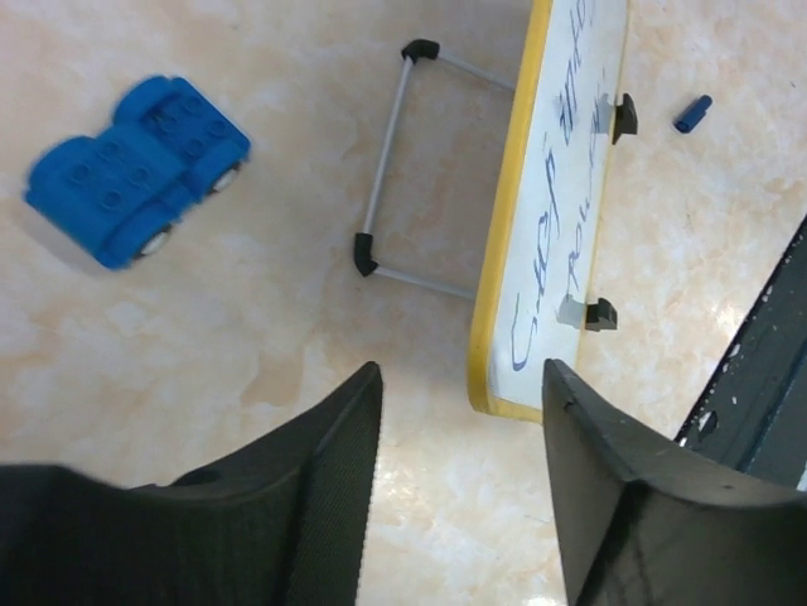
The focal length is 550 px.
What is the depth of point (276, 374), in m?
0.30
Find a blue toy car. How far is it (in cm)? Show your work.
Pixel: (117, 182)
Edges: (66, 233), (209, 103)
Size in the image = √((209 - 66)² + (233 - 103)²) = 193 px
True size ≈ 9.4 cm
Distance = focal length × true size / size in the image = 550 × 9.4 / 193 = 26.8 cm
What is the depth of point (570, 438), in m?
0.11
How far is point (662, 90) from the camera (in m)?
0.44
